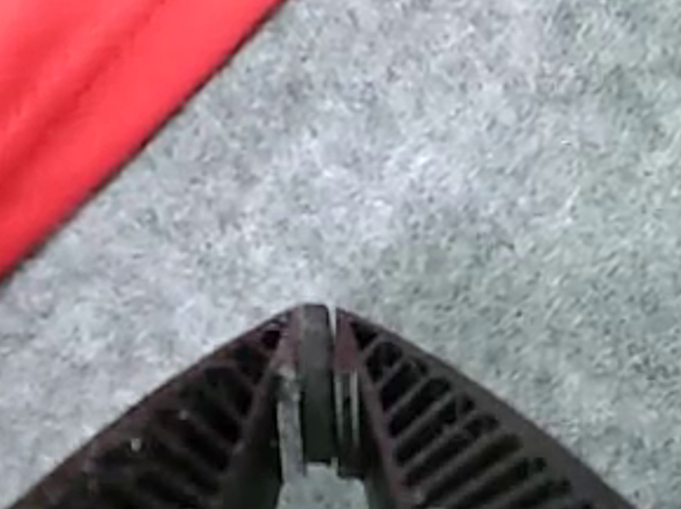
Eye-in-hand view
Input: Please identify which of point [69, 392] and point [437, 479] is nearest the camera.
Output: Point [437, 479].
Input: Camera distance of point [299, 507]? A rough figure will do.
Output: 16 cm.
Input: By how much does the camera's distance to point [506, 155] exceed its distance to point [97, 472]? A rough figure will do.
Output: 6 cm.
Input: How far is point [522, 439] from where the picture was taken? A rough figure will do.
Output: 10 cm.
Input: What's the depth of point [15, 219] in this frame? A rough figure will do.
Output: 14 cm.
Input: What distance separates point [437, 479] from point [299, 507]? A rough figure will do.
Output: 6 cm.
